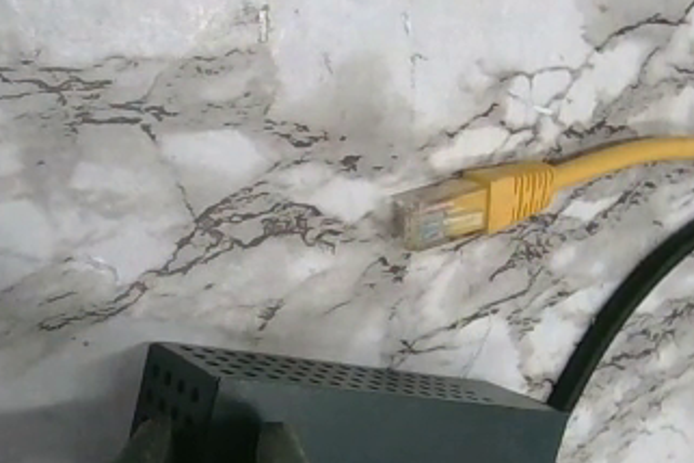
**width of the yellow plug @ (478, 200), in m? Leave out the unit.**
0.014

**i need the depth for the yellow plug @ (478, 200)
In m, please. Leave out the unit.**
0.188

